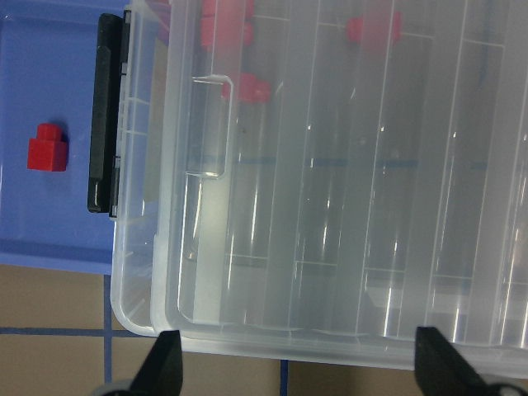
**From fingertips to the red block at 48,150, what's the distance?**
About 42 cm.

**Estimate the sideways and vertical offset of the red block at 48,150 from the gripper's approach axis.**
Left: 28 cm; up: 8 cm.

